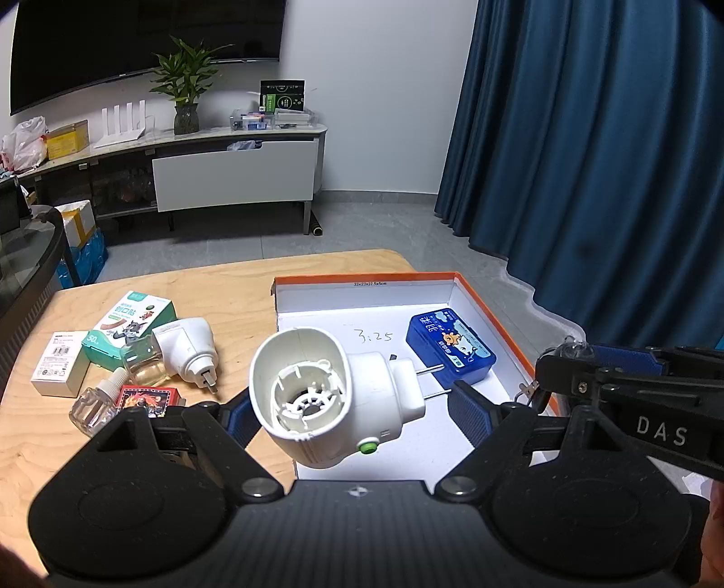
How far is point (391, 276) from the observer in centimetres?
39.7

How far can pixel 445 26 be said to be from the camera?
1.163 m

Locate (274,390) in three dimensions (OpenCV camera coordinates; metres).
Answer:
(-0.033, 0.031, 0.125)

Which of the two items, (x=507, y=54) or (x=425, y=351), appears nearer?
(x=425, y=351)

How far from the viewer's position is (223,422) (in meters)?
0.099

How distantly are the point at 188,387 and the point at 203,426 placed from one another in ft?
0.791

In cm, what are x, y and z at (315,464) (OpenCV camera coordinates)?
(-1.7, 5.9, 11.9)

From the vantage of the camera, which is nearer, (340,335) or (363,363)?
(363,363)

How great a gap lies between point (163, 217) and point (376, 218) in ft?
3.454

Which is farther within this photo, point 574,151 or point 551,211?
point 551,211

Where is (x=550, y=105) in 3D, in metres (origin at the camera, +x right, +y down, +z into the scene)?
(0.735, -0.790, 0.975)

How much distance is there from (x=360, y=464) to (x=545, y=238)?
47.62 inches

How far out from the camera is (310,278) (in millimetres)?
370

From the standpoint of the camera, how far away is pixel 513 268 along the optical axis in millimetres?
1310

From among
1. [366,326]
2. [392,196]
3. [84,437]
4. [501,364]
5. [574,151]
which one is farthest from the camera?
[392,196]

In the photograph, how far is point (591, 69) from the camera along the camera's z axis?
731mm

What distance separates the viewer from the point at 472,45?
3.861ft

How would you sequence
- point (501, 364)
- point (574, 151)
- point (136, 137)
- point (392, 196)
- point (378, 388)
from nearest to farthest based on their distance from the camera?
point (378, 388)
point (501, 364)
point (574, 151)
point (136, 137)
point (392, 196)

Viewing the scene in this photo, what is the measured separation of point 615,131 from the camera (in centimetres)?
72.0

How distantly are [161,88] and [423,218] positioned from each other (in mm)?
1398

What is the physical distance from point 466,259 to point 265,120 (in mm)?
1020

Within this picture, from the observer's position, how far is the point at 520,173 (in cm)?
122.2

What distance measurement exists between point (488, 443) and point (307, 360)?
0.084 m
